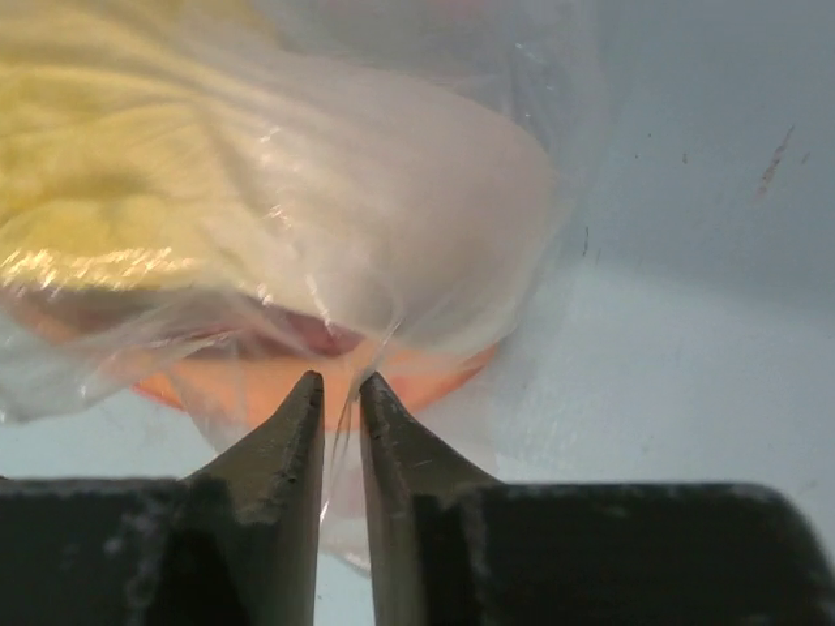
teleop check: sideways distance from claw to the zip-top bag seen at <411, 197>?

23 millimetres to the right

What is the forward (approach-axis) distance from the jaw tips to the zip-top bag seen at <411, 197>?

65 millimetres

